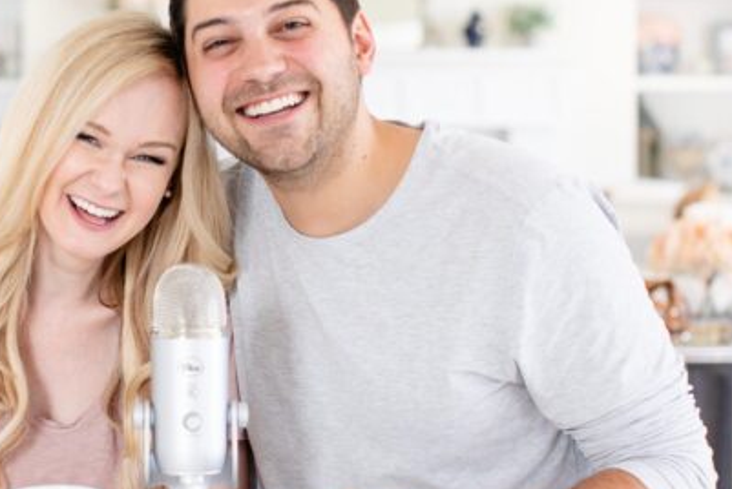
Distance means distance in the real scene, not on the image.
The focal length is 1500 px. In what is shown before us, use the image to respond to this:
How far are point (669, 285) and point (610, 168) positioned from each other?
374 cm

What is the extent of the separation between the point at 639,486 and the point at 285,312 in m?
0.43

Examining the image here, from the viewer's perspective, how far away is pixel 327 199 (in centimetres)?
168

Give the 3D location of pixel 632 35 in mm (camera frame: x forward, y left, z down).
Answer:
(7044, -1221, -962)

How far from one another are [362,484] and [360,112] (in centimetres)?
42

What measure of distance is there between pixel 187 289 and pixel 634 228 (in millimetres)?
5301

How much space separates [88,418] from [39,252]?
21 centimetres

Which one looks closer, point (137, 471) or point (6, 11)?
point (137, 471)

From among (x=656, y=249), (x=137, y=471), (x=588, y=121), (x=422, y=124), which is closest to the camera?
(x=137, y=471)

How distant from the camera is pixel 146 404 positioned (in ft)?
4.21

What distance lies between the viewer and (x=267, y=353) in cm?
167

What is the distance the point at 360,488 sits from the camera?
1.67 meters

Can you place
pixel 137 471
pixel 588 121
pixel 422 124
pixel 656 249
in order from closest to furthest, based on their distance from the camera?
1. pixel 137 471
2. pixel 422 124
3. pixel 656 249
4. pixel 588 121

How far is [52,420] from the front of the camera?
5.41 feet

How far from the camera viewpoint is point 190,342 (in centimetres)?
123

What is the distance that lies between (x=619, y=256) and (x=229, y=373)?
18.3 inches

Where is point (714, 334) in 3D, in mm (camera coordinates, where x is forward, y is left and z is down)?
(3443, -781, 204)

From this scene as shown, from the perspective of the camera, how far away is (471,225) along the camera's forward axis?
63.6 inches

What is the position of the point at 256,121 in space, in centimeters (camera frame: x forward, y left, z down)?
(163, 12, -13)

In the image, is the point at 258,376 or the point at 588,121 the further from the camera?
the point at 588,121

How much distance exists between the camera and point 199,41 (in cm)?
164

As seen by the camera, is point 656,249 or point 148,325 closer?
point 148,325

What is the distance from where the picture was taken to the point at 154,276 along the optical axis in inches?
66.1
